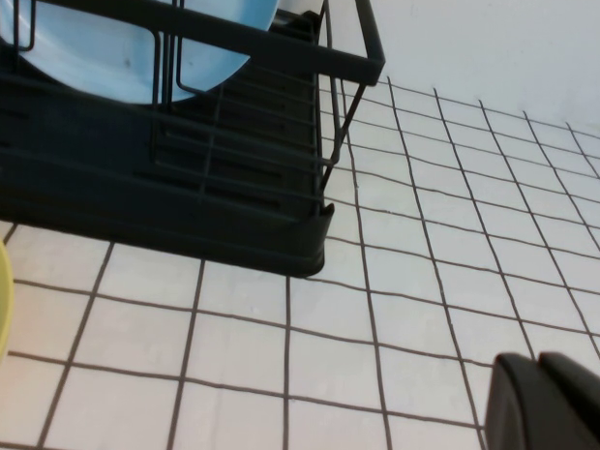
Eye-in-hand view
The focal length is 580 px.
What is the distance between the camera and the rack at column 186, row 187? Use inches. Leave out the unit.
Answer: 11
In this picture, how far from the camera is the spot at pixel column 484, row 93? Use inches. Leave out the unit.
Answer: 18
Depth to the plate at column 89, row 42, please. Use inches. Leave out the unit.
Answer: 13
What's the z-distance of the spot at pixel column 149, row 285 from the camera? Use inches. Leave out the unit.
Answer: 10
